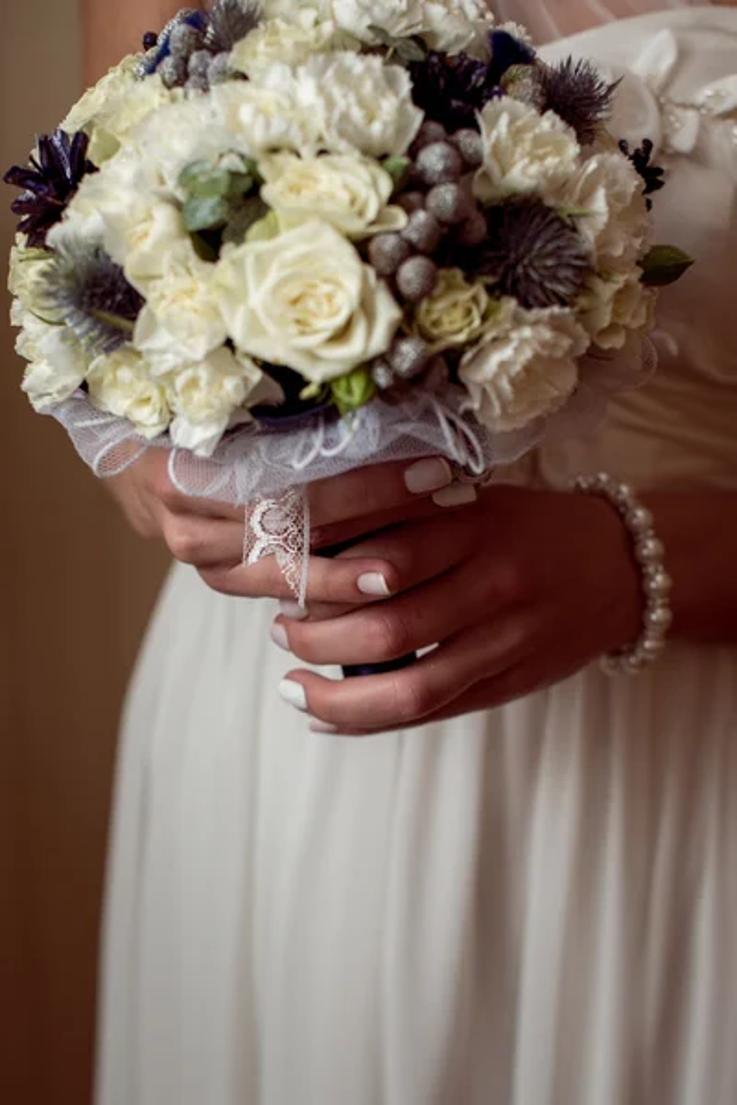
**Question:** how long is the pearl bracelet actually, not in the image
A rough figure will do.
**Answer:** 75 mm

